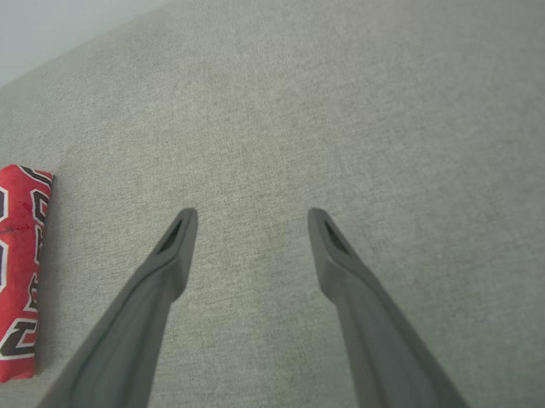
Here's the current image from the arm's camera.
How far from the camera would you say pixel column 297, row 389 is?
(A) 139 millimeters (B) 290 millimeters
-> A
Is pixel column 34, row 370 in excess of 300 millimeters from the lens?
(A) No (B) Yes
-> A
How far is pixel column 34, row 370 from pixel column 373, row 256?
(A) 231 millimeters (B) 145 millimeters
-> A
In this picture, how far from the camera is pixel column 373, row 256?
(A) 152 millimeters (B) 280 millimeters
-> A
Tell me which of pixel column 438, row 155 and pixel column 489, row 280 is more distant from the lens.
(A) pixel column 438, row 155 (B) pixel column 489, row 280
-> A
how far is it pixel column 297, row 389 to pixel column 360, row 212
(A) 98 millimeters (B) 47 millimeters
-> A
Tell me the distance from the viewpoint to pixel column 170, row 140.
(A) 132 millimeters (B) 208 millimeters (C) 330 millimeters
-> B
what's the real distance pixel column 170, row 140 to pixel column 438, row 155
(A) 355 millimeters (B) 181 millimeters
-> B
